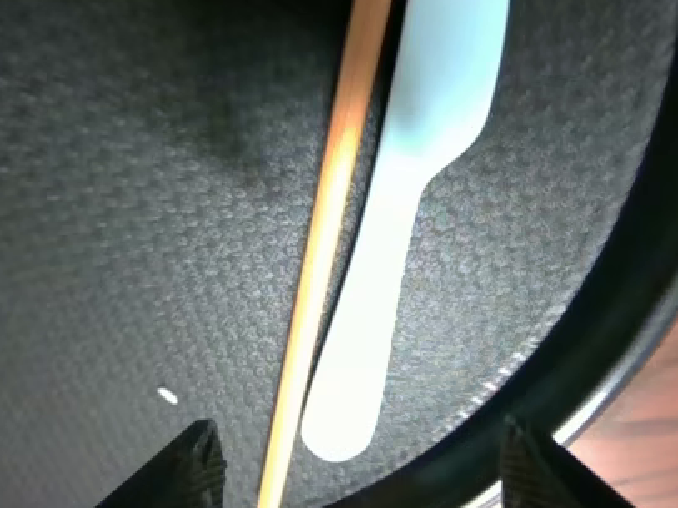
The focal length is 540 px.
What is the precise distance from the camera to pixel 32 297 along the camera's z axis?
0.501 ft

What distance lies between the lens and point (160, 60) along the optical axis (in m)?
0.12

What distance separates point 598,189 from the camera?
0.436 feet

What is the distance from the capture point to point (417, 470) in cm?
17.3

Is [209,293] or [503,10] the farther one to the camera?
[209,293]

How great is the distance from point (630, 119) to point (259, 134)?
0.09 metres

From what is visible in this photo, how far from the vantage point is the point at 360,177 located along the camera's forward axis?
0.13 m

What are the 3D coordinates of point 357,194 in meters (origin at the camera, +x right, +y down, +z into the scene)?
(0.005, -0.015, 0.135)

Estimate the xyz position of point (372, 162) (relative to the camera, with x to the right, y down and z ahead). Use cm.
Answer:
(0.8, -2.2, 13.2)

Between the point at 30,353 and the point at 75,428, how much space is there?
0.03 m

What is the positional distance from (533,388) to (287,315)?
0.07m

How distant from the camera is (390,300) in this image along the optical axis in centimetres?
14.3

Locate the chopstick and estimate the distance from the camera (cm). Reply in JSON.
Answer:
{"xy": [335, 204], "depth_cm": 13.5}

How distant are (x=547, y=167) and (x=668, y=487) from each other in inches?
5.59

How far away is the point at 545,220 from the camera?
0.451 feet

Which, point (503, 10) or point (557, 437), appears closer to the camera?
point (503, 10)

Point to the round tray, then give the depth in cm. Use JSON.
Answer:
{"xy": [617, 303], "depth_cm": 13.9}

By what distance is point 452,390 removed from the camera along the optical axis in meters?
0.16

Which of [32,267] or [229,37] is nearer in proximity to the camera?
[229,37]
